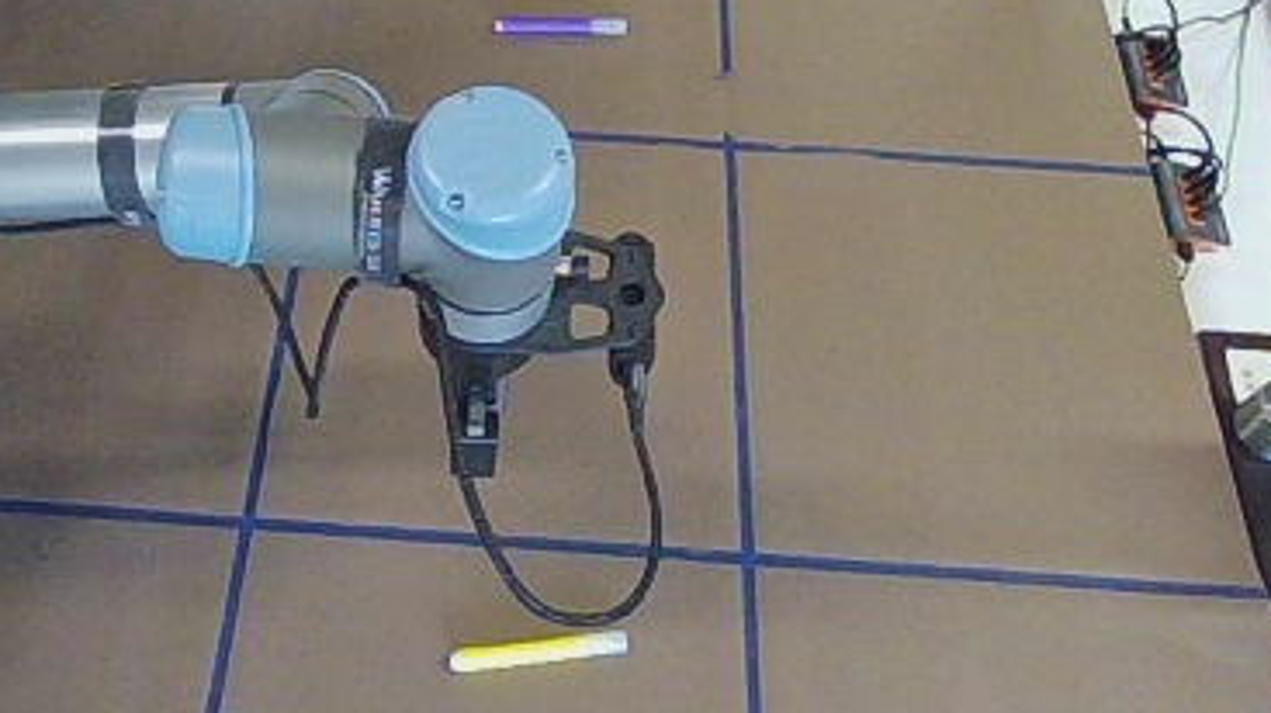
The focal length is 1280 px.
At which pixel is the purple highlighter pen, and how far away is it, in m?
(503, 25), 1.320 m
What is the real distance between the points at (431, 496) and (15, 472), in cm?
34.2
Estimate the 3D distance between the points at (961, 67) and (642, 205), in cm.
37.5
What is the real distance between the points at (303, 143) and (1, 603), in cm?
60.3
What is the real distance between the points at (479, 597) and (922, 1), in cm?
77.6
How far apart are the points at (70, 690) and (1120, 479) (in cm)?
84.2
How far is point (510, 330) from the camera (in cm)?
67.8
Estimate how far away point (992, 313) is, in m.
1.13
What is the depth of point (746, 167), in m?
1.22
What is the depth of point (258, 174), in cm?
58.4
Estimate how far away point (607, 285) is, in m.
0.71
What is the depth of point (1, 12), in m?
1.34
